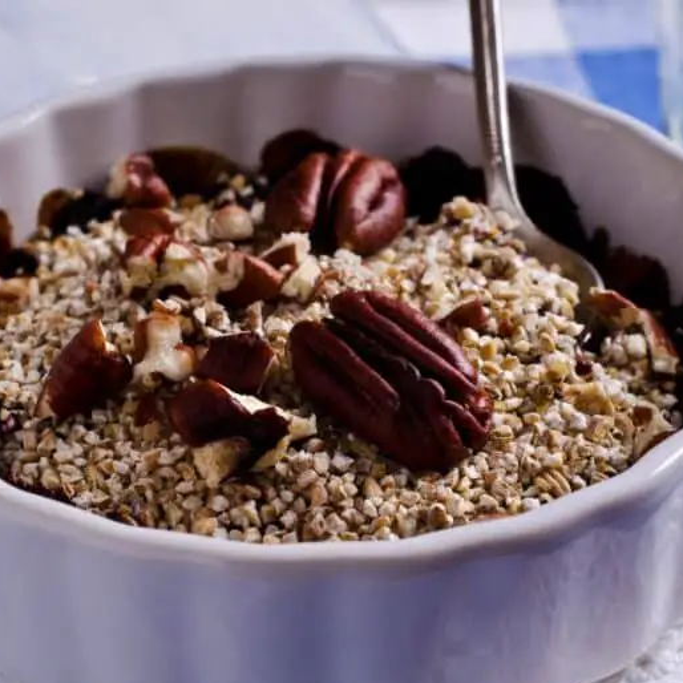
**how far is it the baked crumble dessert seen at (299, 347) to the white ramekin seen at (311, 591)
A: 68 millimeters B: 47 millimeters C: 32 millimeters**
B: 47 millimeters

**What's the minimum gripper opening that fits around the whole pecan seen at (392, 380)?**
18 millimeters

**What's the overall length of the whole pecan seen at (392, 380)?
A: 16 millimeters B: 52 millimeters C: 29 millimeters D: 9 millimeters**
C: 29 millimeters

